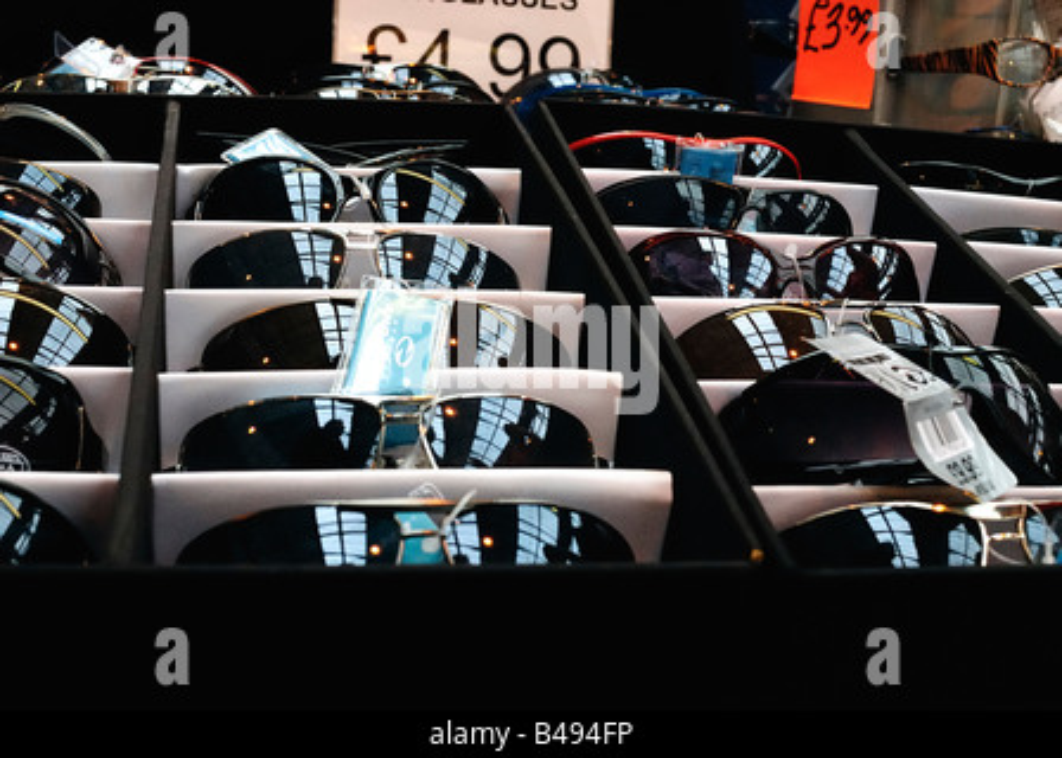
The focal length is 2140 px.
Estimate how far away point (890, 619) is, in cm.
57.5
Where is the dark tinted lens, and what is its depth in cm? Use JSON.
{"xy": [819, 427], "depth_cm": 70.3}
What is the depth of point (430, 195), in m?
0.889
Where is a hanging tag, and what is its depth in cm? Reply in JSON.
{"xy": [928, 415], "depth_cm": 67.4}
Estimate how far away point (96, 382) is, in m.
0.700
